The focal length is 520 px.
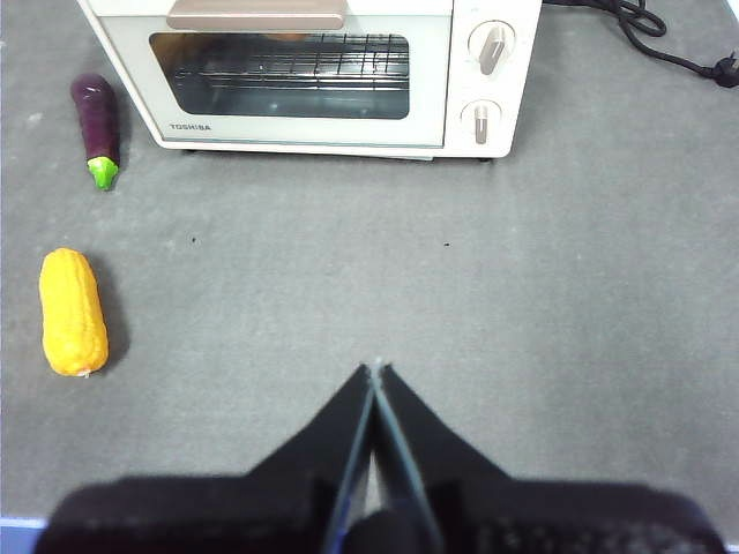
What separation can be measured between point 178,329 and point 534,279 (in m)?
0.322

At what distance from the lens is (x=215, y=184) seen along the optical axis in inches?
21.66

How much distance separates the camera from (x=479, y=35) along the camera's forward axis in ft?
1.335

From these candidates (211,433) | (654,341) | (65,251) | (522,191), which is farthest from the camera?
(522,191)

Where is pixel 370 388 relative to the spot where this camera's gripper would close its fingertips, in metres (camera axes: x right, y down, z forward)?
(-0.002, -0.001, -0.022)

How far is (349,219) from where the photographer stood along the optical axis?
521 mm

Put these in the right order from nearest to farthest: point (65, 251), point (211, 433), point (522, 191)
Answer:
point (211, 433) < point (65, 251) < point (522, 191)

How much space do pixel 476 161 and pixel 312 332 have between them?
257 millimetres

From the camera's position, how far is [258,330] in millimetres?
458

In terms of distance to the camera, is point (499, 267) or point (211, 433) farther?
point (499, 267)

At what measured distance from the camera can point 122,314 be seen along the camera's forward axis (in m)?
0.470

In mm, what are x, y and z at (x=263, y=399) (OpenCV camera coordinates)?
(-94, 102, 426)

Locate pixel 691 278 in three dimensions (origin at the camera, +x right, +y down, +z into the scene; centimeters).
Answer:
(28.1, 0.3, 47.1)

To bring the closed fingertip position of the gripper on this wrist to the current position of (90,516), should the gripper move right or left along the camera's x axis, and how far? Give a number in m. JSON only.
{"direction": "left", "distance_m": 0.029}

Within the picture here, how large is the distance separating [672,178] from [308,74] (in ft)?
1.234

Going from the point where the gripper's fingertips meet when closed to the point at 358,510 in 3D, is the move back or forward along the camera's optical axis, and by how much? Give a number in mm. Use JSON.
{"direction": "back", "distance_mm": 31}

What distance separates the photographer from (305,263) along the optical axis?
494 millimetres

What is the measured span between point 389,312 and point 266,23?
251 mm

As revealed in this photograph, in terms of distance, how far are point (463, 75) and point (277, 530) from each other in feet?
1.445

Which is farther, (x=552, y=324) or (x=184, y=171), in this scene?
(x=184, y=171)

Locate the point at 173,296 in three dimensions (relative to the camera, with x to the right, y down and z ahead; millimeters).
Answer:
(-188, 19, 479)

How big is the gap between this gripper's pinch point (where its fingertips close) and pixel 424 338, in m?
0.320

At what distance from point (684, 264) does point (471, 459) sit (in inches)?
18.71

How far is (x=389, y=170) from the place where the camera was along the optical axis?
55.4cm

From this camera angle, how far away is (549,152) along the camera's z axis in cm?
55.8

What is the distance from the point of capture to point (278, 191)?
543 millimetres
